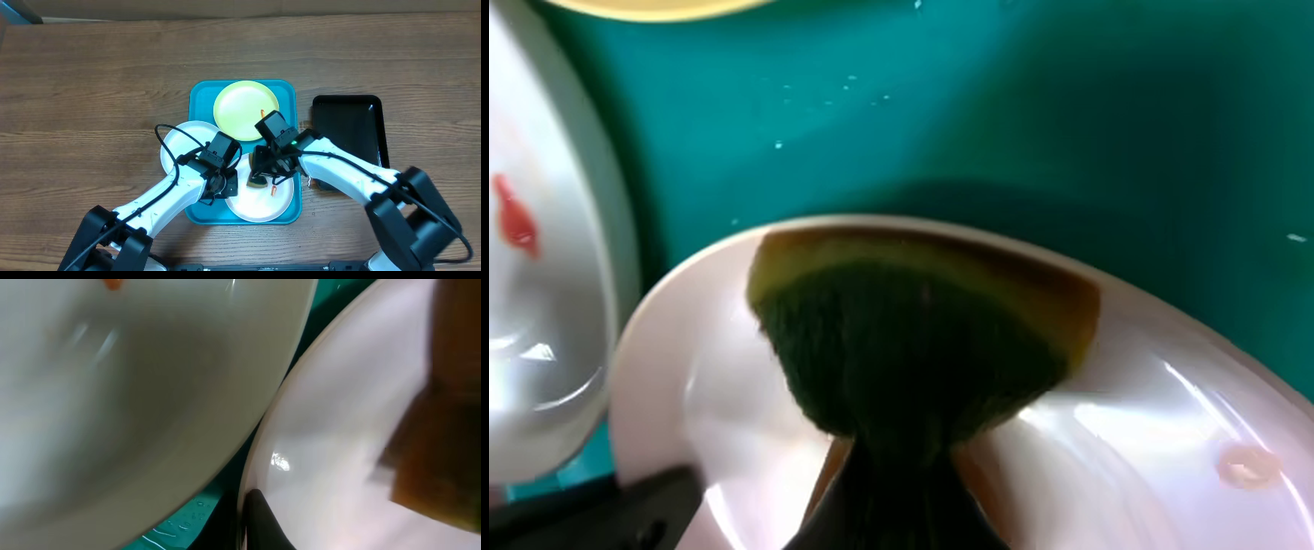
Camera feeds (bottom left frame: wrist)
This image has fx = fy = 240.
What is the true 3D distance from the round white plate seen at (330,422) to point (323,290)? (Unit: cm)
4.6 cm
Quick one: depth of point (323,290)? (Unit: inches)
3.0 in
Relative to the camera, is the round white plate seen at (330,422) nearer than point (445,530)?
yes
